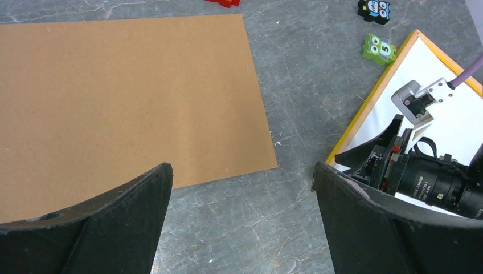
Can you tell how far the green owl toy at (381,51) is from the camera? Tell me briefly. 51.4 cm or so.
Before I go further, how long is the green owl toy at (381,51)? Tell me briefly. Somewhere around 7.3 cm.
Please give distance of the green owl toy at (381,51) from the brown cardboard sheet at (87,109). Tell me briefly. I get 56.6 cm.
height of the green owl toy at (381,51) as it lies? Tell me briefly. I'd say 1.9 cm.
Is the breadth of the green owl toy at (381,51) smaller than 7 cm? Yep.
